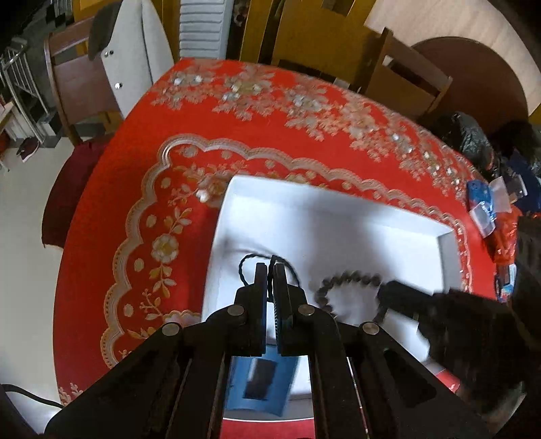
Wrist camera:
The estimated depth of point x=392, y=93 from the camera is 59 centimetres.
Checking point x=243, y=54 against point x=229, y=154, the farther from the camera turns out to be point x=243, y=54.
Along the depth axis, point x=256, y=74 lies beyond point x=284, y=254 by 12 centimetres.
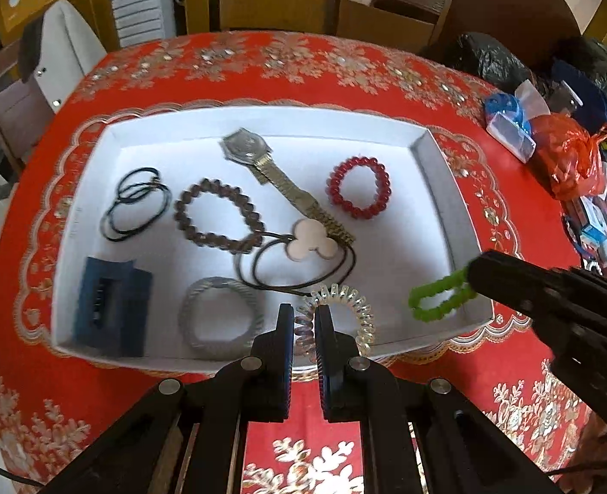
The estimated depth of point x=97, y=321 from the camera is 13 centimetres.
Checking point x=194, y=260 against point x=414, y=65, the farther from the camera turns out to be point x=414, y=65.
Along the depth axis, point x=334, y=196 lies beyond point x=345, y=364 by 14 centimetres.
